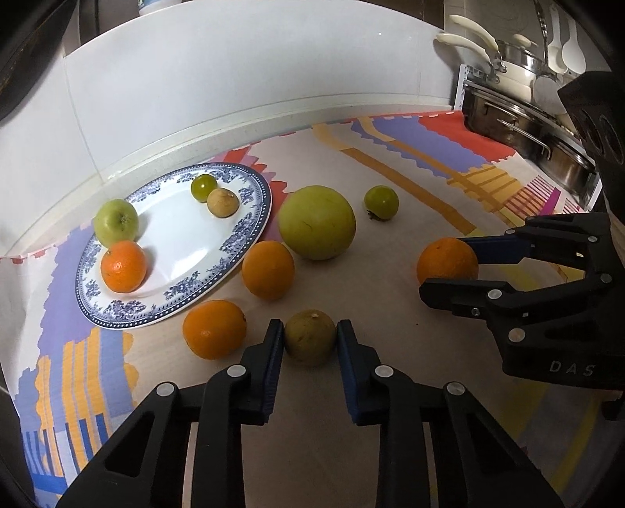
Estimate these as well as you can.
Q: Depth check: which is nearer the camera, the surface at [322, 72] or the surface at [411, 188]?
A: The surface at [411, 188]
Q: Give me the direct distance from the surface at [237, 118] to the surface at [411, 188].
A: About 9.5 inches
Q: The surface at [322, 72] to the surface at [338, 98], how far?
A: About 2.2 inches
